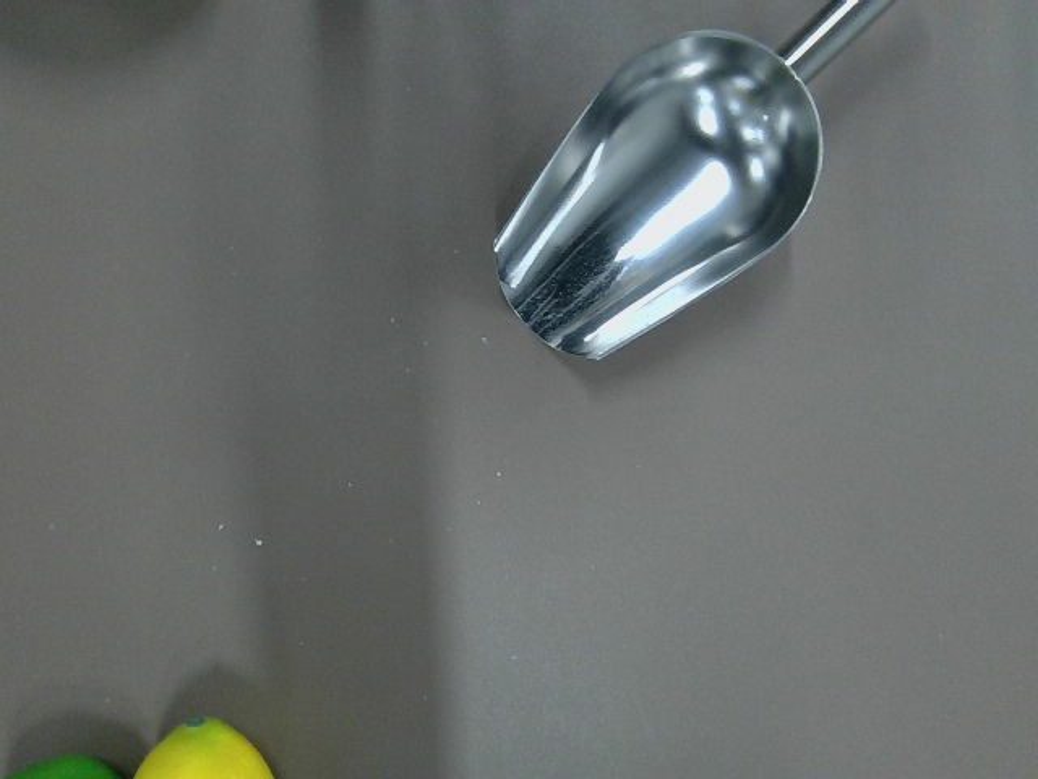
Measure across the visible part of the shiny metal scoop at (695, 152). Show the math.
Actual size ~ 9.7 cm
Edges: (608, 84), (791, 227)
Size in pixels = sqrt((791 - 608)**2 + (227 - 84)**2) = 232 px
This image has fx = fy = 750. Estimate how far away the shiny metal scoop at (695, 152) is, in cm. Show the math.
Distance from the camera = focal length * actual size / size in pixels = 750 * 9.7 / 232 = 31.4 cm
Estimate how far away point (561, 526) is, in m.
0.35
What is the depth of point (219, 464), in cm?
35.4
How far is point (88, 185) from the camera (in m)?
0.35
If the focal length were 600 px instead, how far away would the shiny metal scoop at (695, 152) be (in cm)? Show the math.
Distance from the camera = focal length * actual size / size in pixels = 600 * 9.7 / 232 = 25.1 cm
